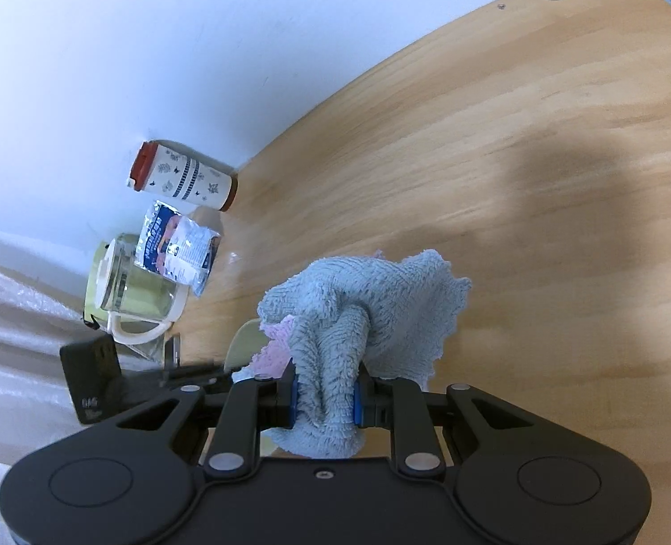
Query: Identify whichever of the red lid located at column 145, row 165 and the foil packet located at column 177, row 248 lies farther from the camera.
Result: foil packet
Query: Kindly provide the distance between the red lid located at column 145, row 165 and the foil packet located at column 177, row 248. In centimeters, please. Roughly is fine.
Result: 15
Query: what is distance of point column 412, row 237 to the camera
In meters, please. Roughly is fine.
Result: 0.25
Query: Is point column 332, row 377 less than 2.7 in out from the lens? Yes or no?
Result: No
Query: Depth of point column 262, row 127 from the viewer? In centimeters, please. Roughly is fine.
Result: 45
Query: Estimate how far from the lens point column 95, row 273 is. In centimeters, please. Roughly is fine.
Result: 62
